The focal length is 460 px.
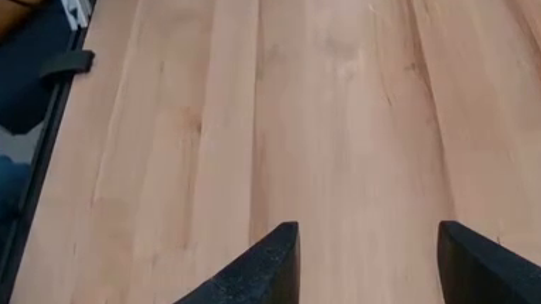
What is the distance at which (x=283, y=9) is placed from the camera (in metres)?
0.425

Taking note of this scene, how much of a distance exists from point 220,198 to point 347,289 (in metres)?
0.116

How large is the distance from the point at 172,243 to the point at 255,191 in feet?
0.225

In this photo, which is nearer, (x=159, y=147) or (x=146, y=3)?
(x=159, y=147)

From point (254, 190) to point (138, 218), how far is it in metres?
0.091

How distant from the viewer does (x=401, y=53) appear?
0.345 meters

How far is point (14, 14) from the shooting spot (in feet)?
3.169

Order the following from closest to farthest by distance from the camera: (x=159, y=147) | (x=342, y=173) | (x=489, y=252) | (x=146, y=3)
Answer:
(x=489, y=252)
(x=342, y=173)
(x=159, y=147)
(x=146, y=3)

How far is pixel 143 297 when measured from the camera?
318 mm

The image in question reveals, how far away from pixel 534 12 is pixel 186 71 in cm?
29.2

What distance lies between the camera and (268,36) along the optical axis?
0.412m

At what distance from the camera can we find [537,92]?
286mm

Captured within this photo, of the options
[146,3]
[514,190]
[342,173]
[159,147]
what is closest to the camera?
[514,190]

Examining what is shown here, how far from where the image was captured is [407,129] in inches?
12.15

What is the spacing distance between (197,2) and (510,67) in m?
0.311

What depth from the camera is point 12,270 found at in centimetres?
37.1

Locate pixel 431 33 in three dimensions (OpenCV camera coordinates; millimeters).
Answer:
(124, -92, 344)

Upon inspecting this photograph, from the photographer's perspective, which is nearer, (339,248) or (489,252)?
(489,252)

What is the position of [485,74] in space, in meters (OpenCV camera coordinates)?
(0.151, -0.055, 0.307)

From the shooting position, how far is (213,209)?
0.335 m

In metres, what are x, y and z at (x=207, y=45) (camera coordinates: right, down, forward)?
(-0.056, -0.097, 0.436)

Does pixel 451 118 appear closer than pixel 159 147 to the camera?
Yes

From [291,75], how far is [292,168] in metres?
0.088
